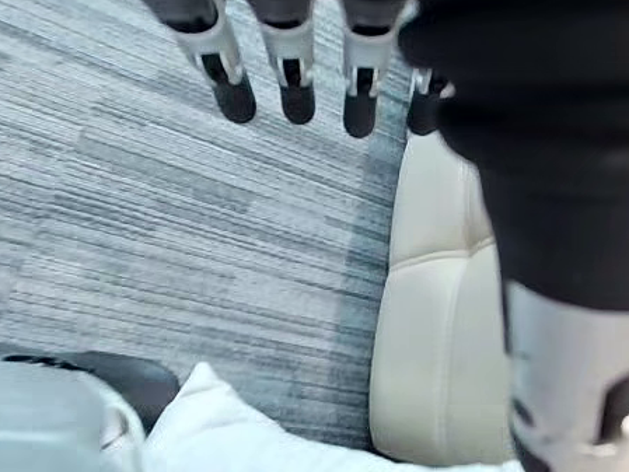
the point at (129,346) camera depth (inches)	18.3
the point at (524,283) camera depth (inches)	2.4
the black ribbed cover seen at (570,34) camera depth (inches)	1.6
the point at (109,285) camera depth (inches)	18.7
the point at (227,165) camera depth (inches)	21.6
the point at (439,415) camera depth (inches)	13.8
